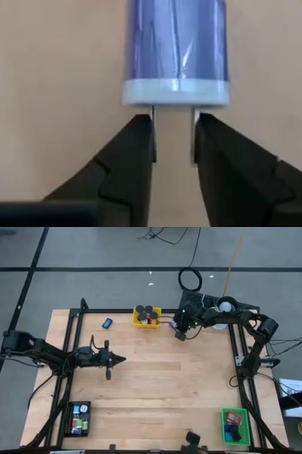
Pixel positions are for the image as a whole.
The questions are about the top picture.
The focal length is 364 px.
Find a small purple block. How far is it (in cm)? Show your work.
Position in the image: (177, 31)
Opposite edges: (127, 43), (226, 43)
Size in the image = 226 - 127 = 99 px
Actual size ≈ 2.9 cm
Distance = focal length · actual size / size in the image = 364 · 2.9 / 99 = 10.7 cm
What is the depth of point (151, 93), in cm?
9.8
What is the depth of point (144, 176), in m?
0.07
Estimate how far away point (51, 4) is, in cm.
15.1
